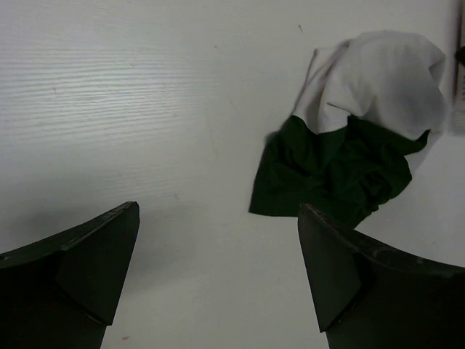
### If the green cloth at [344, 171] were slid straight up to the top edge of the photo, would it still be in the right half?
yes

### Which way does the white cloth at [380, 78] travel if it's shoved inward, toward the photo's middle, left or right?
left

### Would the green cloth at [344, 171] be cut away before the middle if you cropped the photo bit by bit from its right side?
yes

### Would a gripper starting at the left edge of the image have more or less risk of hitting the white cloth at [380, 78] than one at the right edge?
less

